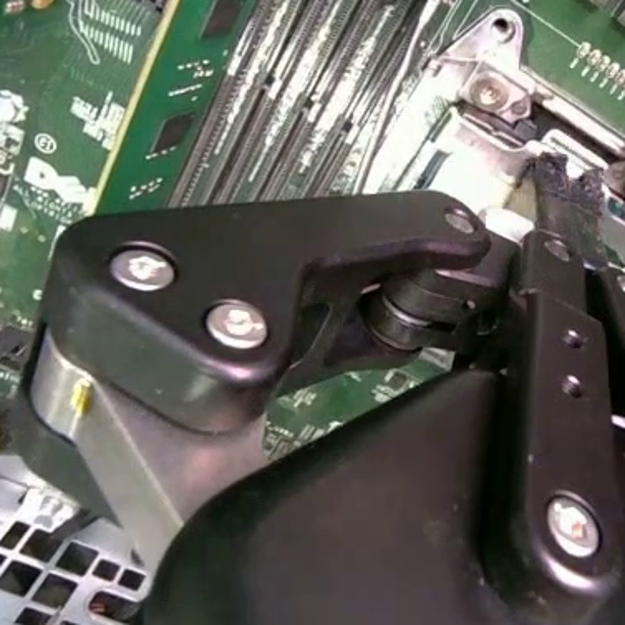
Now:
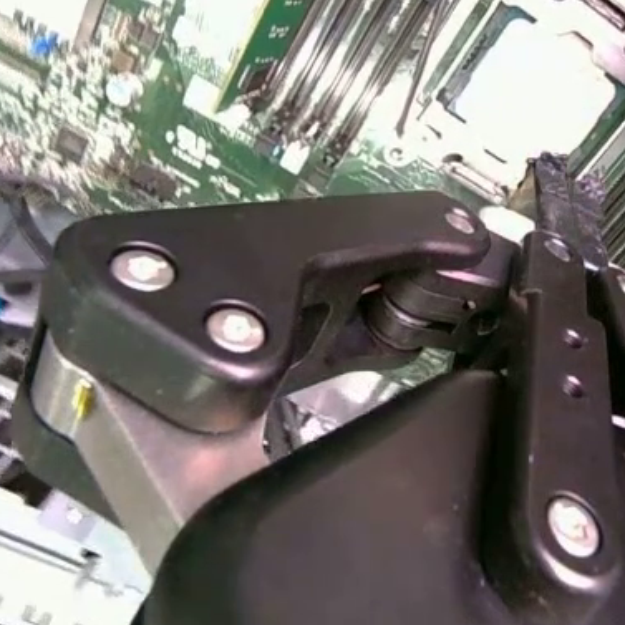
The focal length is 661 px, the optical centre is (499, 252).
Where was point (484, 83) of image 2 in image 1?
hidden
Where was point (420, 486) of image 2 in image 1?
on the gripper
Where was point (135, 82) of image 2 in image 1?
out of view
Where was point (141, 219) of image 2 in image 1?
on the gripper
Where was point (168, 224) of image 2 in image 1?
on the gripper
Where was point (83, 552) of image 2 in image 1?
out of view
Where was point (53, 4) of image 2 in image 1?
out of view
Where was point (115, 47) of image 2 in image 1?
out of view
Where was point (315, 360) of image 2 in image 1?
on the gripper
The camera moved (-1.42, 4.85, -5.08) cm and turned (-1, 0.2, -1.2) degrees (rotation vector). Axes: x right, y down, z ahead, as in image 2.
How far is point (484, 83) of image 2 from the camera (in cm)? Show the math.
Same point in image 1: hidden, so can't triangulate
Depth ≈ 21.8 cm
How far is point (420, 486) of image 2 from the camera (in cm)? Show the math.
Same point in image 1: it moves with the camera, so can't triangulate
Depth ≈ 6.8 cm
